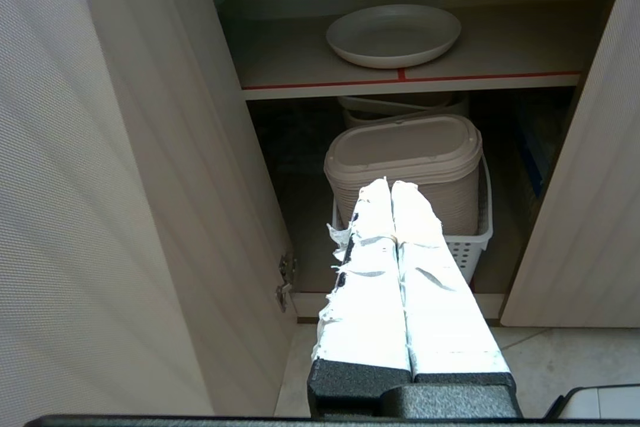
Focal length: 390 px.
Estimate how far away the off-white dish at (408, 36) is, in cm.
58.4
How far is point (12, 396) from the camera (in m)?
0.234
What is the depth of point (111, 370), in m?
0.307
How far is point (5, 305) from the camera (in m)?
0.228
